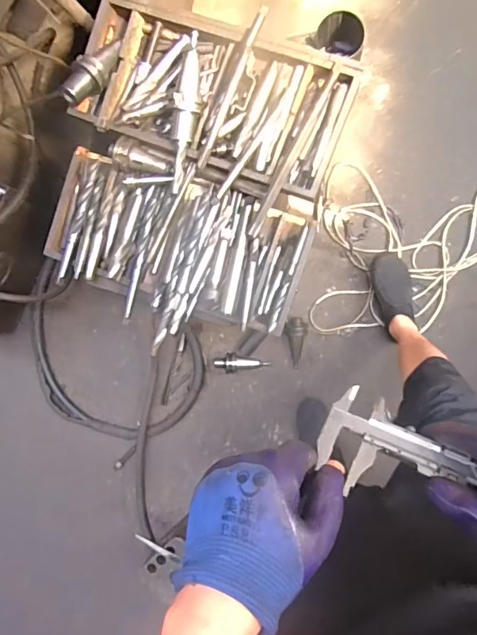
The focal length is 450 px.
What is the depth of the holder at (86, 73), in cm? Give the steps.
Edges: (110, 43), (76, 106)
Actual span: about 12.4 cm
Span in the image = sqrt((110 - 76)^2 + (106 - 43)^2) = 72 px
Depth = focal length * actual span / span in the image = 450 * 12.4 / 72 = 77.5 cm
